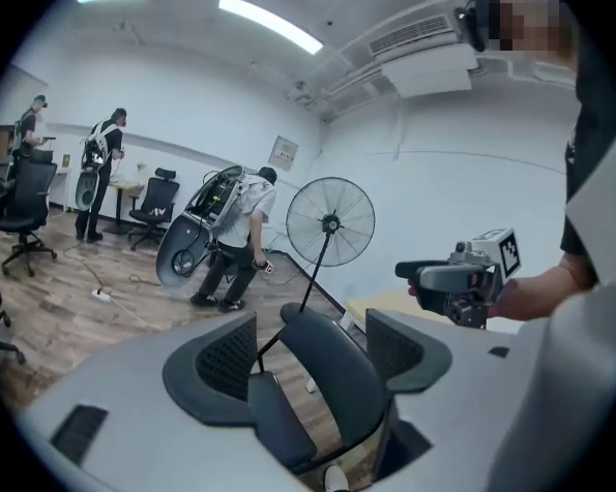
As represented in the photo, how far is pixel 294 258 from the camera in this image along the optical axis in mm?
3139

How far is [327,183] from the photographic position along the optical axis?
1245 millimetres

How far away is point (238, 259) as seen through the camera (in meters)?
1.23

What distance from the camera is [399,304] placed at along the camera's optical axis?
95.0cm

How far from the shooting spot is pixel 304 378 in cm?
97.0

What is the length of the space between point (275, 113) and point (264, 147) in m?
0.71

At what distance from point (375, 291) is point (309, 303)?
860mm

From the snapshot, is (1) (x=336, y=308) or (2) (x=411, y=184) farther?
(1) (x=336, y=308)

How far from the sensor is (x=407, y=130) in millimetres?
1502

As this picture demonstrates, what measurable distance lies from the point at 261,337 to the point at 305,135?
11.301 feet

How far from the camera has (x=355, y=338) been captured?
153.3 cm

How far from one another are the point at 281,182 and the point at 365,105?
2112 millimetres

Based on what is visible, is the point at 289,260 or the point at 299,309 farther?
the point at 289,260

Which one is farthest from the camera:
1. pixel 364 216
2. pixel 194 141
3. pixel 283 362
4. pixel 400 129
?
pixel 194 141

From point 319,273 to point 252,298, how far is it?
3.804ft

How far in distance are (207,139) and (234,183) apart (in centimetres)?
200.0

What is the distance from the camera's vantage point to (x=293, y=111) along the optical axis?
241.9 centimetres

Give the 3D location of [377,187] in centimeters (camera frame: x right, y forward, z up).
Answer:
(90.7, 183.7, 76.8)

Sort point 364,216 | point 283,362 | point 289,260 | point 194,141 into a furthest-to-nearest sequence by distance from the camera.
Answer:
point 289,260
point 194,141
point 364,216
point 283,362

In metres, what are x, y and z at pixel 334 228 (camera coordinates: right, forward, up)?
(0.231, 1.306, 0.147)

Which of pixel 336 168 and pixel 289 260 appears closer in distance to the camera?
pixel 336 168

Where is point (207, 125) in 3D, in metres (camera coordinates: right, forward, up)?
(-1.638, 1.853, 1.929)

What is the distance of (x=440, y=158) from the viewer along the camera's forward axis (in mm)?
1187
